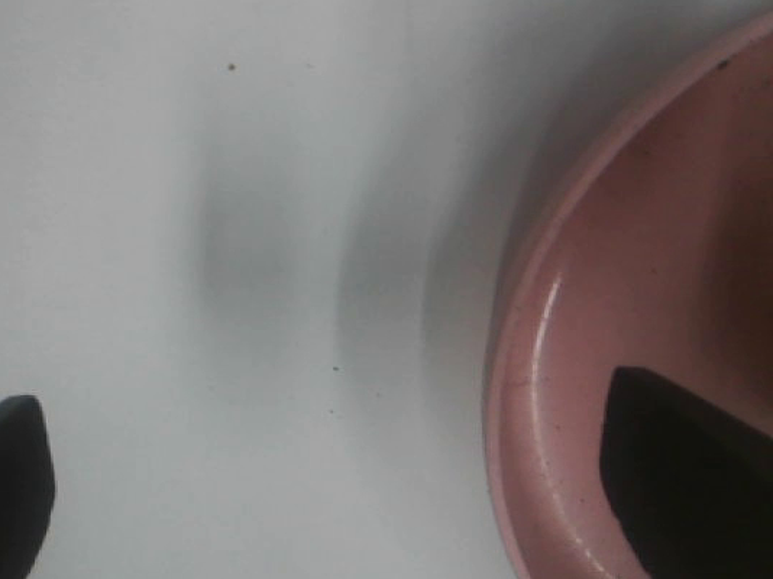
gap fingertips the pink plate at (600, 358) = 9.4 centimetres
